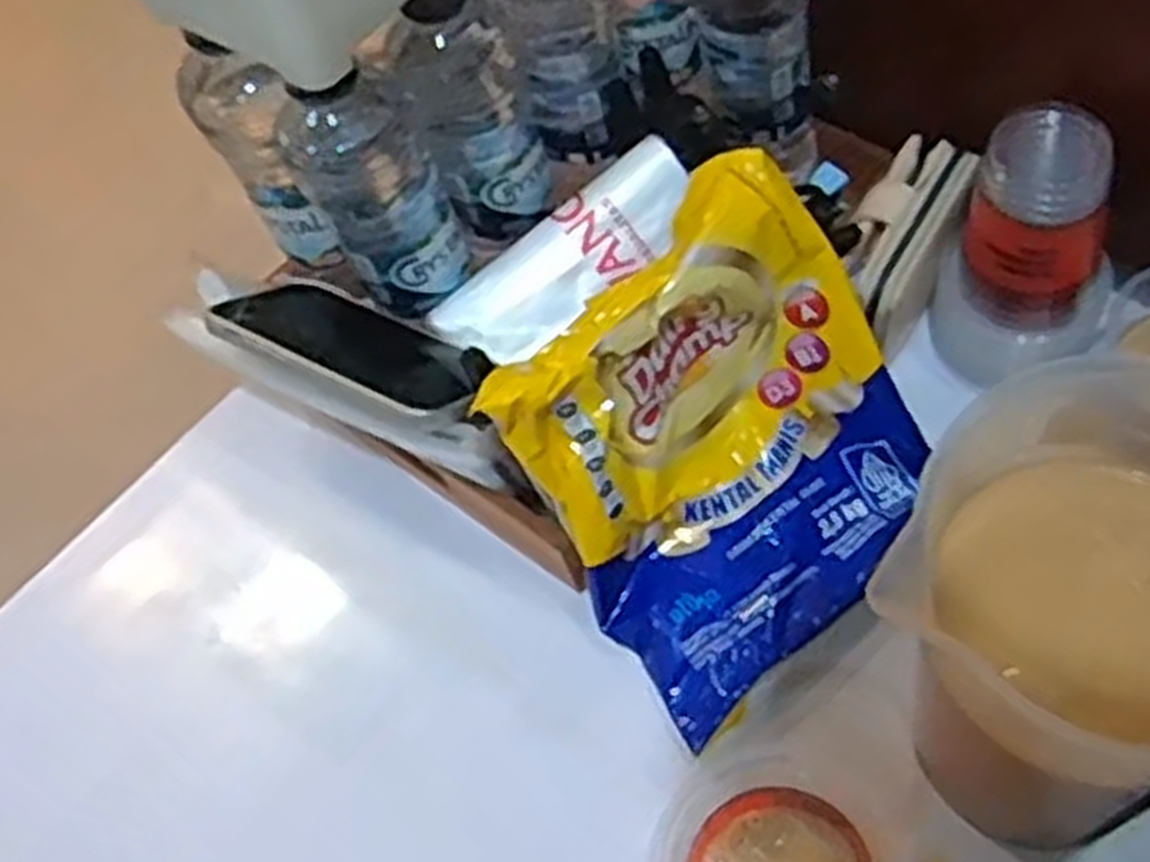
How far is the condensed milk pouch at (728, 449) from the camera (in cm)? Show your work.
Opposite edges: (603, 292), (845, 613)
Physical span ≈ 19.7 cm
Span in the image = √((845 − 603)² + (613 − 292)²) = 402 px
Focal length ≈ 1140 px
Depth = focal length × physical span ÷ span in the image = 1140 × 19.7 ÷ 402 = 55.9 cm
